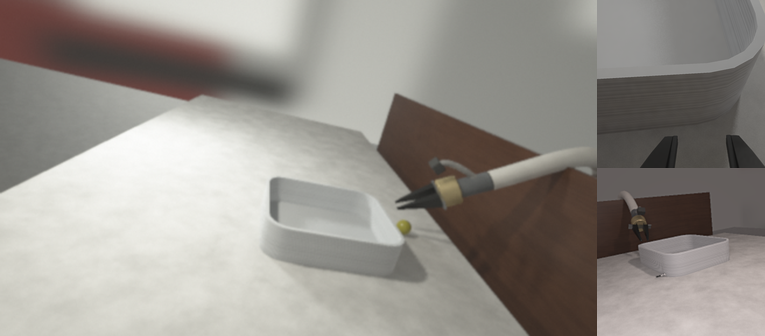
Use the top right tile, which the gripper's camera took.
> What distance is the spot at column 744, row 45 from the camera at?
20.7 cm.
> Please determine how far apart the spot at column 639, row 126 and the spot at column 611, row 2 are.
15.2 cm.
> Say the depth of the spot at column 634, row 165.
19.1 cm.
